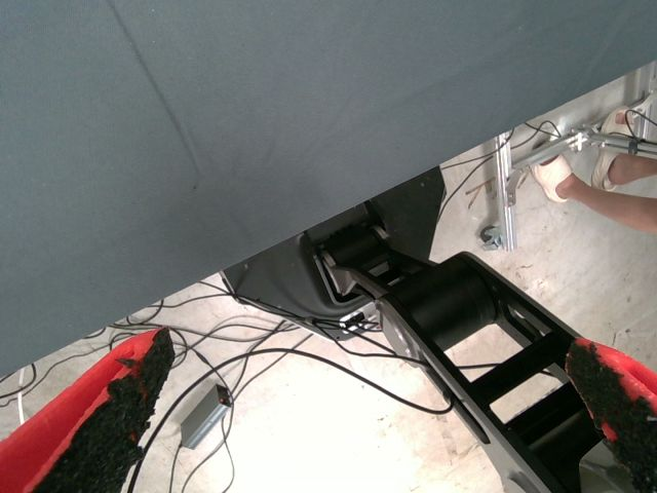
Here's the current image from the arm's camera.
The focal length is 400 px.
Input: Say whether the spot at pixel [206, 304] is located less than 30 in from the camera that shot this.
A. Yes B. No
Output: B
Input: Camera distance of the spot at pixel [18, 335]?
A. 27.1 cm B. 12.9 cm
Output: A
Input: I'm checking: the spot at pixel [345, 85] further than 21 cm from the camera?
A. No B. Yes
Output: B
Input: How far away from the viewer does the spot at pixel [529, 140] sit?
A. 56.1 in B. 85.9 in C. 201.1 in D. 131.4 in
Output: A
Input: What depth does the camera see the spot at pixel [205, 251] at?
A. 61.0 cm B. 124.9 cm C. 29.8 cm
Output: C
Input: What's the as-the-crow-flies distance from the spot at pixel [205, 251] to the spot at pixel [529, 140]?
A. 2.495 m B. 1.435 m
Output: B
